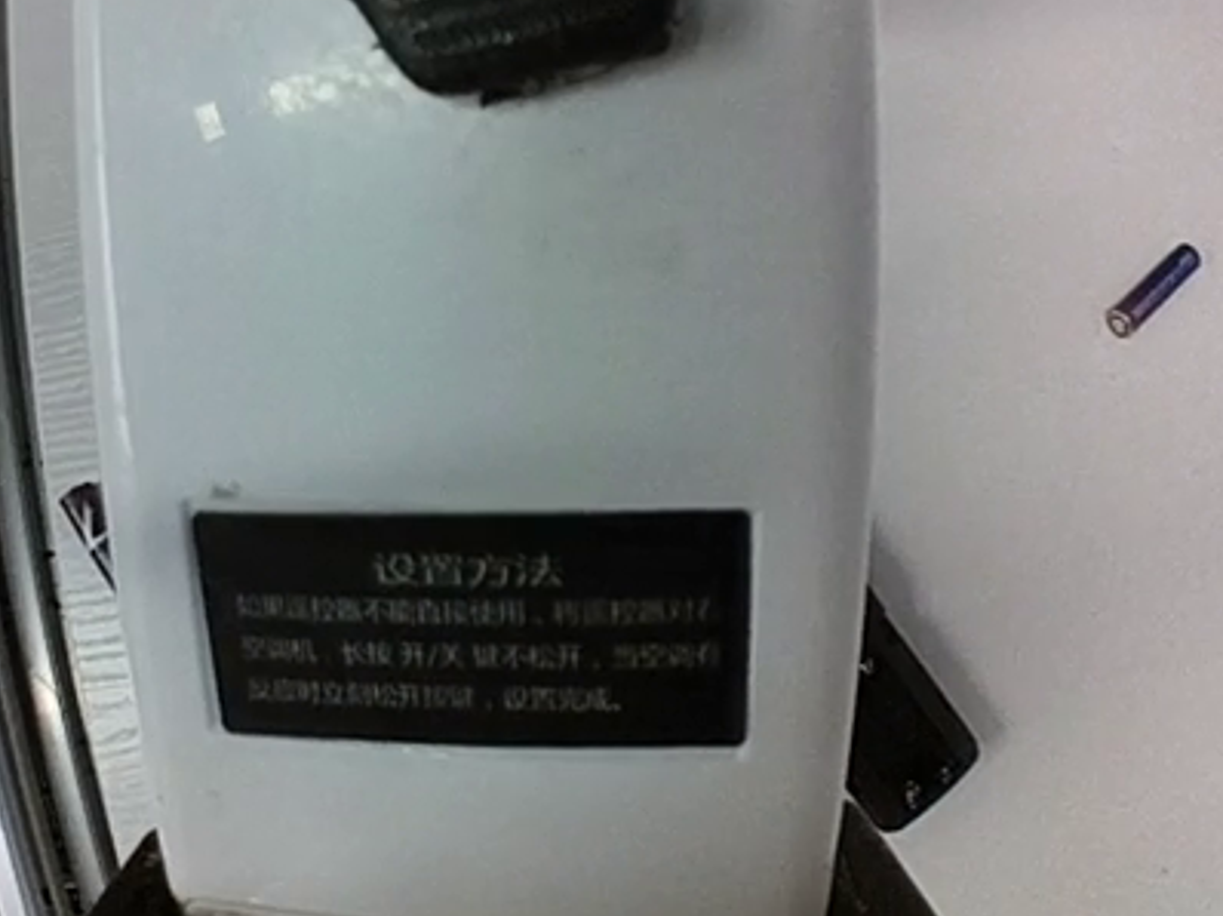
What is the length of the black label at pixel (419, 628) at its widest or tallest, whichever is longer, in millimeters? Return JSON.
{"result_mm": 35}
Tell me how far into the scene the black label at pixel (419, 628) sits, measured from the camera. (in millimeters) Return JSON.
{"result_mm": 65}
